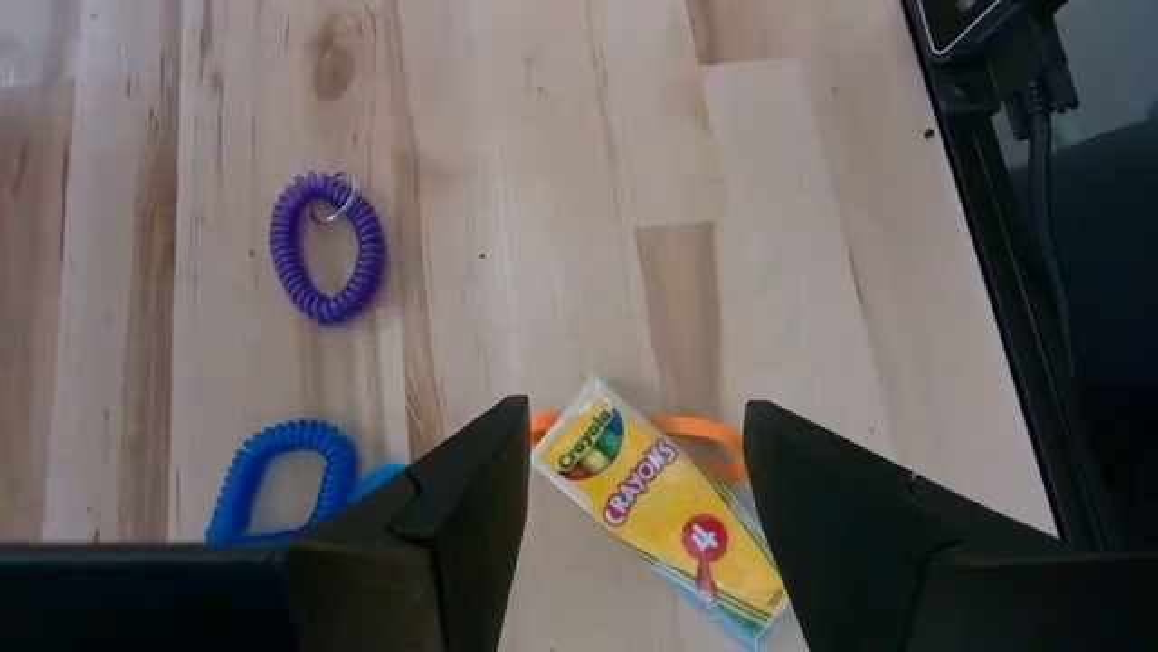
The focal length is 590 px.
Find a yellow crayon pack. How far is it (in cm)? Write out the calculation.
Location: (605, 453)
Edges: (560, 417), (782, 609)
Apparent size = sqrt((782 - 560)**2 + (609 - 417)**2) = 294 px
Physical size ~ 9.5 cm
Depth = focal length * physical size / apparent size = 590 * 9.5 / 294 = 19.1 cm
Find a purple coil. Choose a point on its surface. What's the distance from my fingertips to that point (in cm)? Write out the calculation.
Where the fingertips would meet: pixel (637, 432), depth ~ 11.0 cm
Purple coil: pixel (315, 187), depth ~ 23.2 cm
Ahead = object depth - fingertip depth = 23.2 - 11.0 = 12.2 cm
Right of the fingertips ~ -11.6 cm
Down from the fingertips ~ -7.6 cm
Distance = sqrt(ahead**2 + right**2 + down**2) = sqrt(12.2**2 + (-11.6)**2 + (-7.6)**2) = 18.5 cm
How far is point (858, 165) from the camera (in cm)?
23.9
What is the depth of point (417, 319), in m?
0.225
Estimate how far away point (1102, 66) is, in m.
0.246
